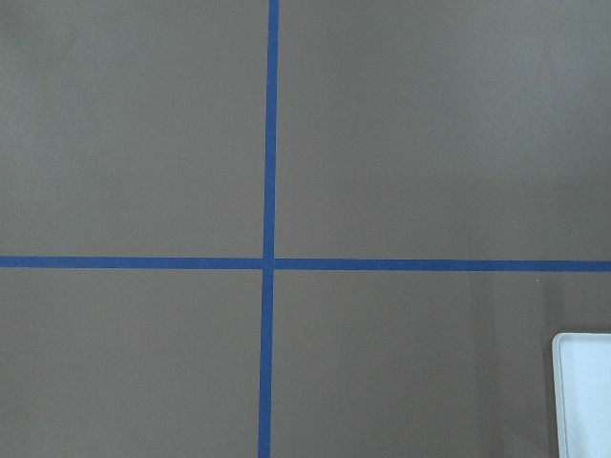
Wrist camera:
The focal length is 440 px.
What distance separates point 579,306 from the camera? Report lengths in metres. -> Depth: 0.399 m.
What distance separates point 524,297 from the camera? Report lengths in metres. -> Maybe 0.399 m.
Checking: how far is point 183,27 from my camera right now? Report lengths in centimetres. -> Estimated at 44.0 cm.
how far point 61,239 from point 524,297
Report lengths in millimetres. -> Close to 417 mm.
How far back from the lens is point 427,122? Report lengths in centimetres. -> Looks like 42.8 cm.
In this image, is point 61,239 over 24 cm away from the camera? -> yes
